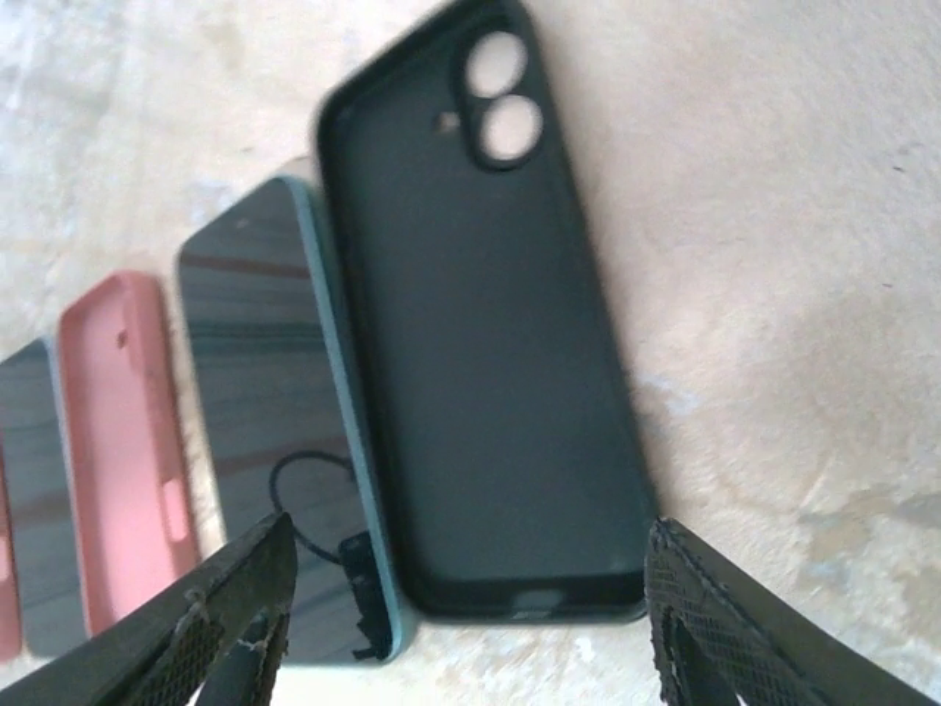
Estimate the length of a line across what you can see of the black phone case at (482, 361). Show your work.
True size ≈ 15.3 cm
Edges: (405, 39), (545, 619)
Size in the image = √((545 − 405)² + (619 − 39)²) = 597 px
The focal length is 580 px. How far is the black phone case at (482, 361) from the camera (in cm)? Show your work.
Depth = focal length × true size ÷ size in the image = 580 × 15.3 ÷ 597 = 14.9 cm
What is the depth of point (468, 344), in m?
0.149
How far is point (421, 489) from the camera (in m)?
0.157
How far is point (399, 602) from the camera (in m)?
0.153
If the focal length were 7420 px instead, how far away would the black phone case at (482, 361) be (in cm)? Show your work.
Depth = focal length × true size ÷ size in the image = 7420 × 15.3 ÷ 597 = 190.2 cm
